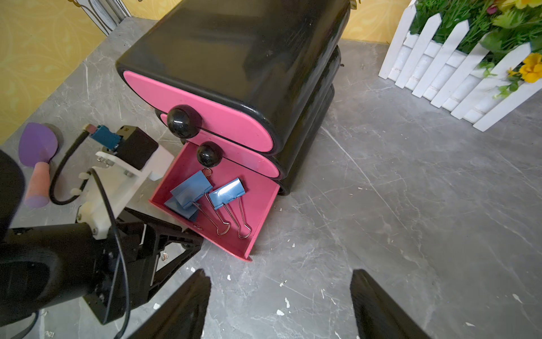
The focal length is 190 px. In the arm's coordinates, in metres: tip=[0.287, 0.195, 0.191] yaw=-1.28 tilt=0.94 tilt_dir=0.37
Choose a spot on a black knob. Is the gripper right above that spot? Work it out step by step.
Black knob: pixel (183, 117)
Where the gripper would land: (289, 277)
Gap right in the image ~ -0.091 m
Gap up in the image ~ 0.123 m
Image right, in the arm's axes = (cos(yaw), sin(yaw)) = (cos(-1.28), sin(-1.28)) = (0.287, -0.958)
Image up, in the arm's axes = (-sin(yaw), cos(yaw)) = (0.958, 0.287)
Move = gap right * image right + gap up * image up = -0.091 * (0.287, -0.958) + 0.123 * (0.958, 0.287) = (0.092, 0.122) m
New position = tip + move = (0.287, 0.195) + (0.092, 0.122) = (0.379, 0.317) m
Length of the move = sqrt(0.092**2 + 0.122**2) = 0.153 m
Lined up (within 0.02 m)? 0.153 >= 0.02, so no
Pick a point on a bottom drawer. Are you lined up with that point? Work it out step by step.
Bottom drawer: pixel (260, 187)
Where the gripper would land: (289, 277)
Gap right in the image ~ -0.043 m
Gap up in the image ~ 0.117 m
Image right, in the arm's axes = (cos(yaw), sin(yaw)) = (cos(-1.28), sin(-1.28)) = (0.287, -0.958)
Image up, in the arm's axes = (-sin(yaw), cos(yaw)) = (0.958, 0.287)
Move = gap right * image right + gap up * image up = -0.043 * (0.287, -0.958) + 0.117 * (0.958, 0.287) = (0.100, 0.075) m
New position = tip + move = (0.287, 0.195) + (0.100, 0.075) = (0.387, 0.270) m
Length of the move = sqrt(0.100**2 + 0.075**2) = 0.125 m
Lined up (within 0.02 m)? 0.125 >= 0.02, so no
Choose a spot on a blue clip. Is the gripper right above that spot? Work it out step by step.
Blue clip: pixel (232, 189)
Where the gripper would land: (289, 277)
Gap right in the image ~ -0.085 m
Gap up in the image ~ 0.110 m
Image right, in the arm's axes = (cos(yaw), sin(yaw)) = (cos(-1.28), sin(-1.28)) = (0.287, -0.958)
Image up, in the arm's axes = (-sin(yaw), cos(yaw)) = (0.958, 0.287)
Move = gap right * image right + gap up * image up = -0.085 * (0.287, -0.958) + 0.110 * (0.958, 0.287) = (0.081, 0.113) m
New position = tip + move = (0.287, 0.195) + (0.081, 0.113) = (0.368, 0.308) m
Length of the move = sqrt(0.081**2 + 0.113**2) = 0.139 m
Lined up (within 0.02 m)? 0.139 >= 0.02, so no
